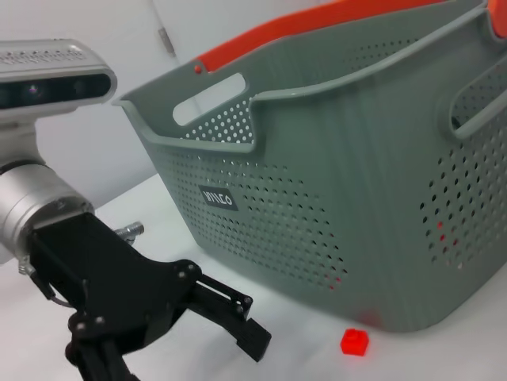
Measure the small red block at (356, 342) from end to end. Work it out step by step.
Real size: about 1.8 cm
Opposite edges: (342, 340), (367, 344)
Size in the image = sqrt((367 - 342)^2 + (344 - 340)^2) = 25 px
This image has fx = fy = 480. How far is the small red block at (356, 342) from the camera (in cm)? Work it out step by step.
Depth = focal length * real size / size in the image = 480 * 1.8 / 25 = 34.6 cm
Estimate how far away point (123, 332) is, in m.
0.262
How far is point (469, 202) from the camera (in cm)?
32.1
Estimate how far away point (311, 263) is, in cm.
36.5
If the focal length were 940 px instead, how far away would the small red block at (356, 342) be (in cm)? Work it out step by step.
Depth = focal length * real size / size in the image = 940 * 1.8 / 25 = 67.7 cm
